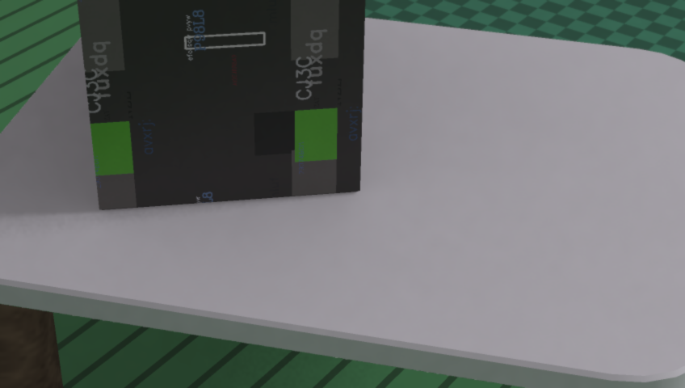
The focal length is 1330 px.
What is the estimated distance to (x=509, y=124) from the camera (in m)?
0.38

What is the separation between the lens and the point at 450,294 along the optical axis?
317 mm

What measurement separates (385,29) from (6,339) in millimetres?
163

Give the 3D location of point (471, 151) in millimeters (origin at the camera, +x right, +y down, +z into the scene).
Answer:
(36, -12, 369)

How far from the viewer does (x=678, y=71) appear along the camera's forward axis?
40.9 cm

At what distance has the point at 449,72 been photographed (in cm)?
40.7

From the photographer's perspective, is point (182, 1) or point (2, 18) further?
point (2, 18)

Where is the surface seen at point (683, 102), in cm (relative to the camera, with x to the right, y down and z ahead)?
(10.1, -2.7, 39.4)

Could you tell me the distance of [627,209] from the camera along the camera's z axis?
1.139ft

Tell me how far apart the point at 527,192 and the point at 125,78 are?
110mm

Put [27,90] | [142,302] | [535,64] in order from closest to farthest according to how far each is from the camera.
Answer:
[142,302], [535,64], [27,90]

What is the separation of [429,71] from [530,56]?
0.03m

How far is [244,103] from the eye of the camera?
33.1cm

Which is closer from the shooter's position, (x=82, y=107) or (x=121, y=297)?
(x=121, y=297)

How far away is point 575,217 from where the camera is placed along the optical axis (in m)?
0.34

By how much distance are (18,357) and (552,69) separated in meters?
0.18

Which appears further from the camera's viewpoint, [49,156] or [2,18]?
[2,18]

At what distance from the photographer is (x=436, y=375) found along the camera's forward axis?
399mm

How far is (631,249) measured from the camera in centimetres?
33.3

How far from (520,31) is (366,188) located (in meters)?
2.31

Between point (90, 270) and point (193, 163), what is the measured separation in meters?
0.04

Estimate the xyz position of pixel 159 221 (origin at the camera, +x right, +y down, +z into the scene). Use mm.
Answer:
(-47, 7, 340)

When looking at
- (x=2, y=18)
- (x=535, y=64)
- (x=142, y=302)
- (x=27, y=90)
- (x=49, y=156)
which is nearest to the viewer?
(x=142, y=302)
